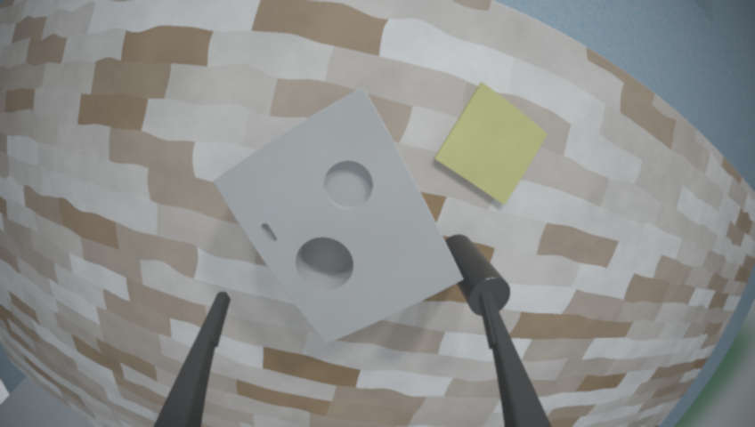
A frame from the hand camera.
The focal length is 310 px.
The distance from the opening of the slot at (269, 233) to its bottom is 4 millimeters.
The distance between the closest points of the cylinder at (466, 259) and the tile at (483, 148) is 38 millimeters.
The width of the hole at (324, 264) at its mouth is 33 millimeters.
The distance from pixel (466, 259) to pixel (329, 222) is 96 millimeters.
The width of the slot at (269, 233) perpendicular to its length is 5 millimeters.
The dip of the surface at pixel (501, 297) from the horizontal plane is 0°.
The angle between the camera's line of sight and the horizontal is 74°.
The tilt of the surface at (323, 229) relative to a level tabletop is 0°.
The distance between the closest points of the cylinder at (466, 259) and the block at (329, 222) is 5 millimeters.
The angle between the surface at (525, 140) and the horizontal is 0°.
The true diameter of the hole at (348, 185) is 26 millimeters.
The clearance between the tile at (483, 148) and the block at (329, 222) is 25 millimeters.
